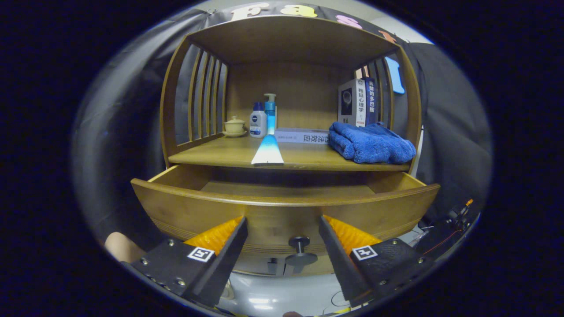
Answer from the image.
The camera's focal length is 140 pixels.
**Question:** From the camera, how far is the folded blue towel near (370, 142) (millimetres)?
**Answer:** The depth is 224 mm.

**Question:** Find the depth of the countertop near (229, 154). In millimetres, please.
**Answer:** Around 271 mm.

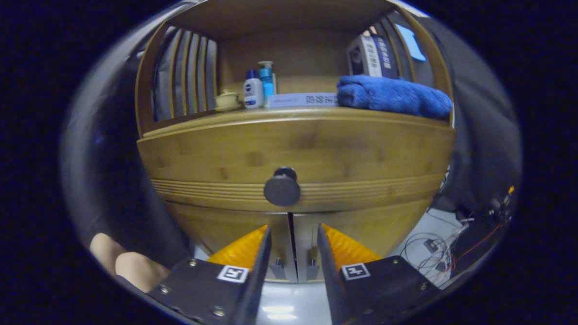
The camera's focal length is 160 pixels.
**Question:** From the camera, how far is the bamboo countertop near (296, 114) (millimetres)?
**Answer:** The depth is 165 mm.

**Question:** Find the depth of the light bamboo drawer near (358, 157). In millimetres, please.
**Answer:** Around 175 mm.

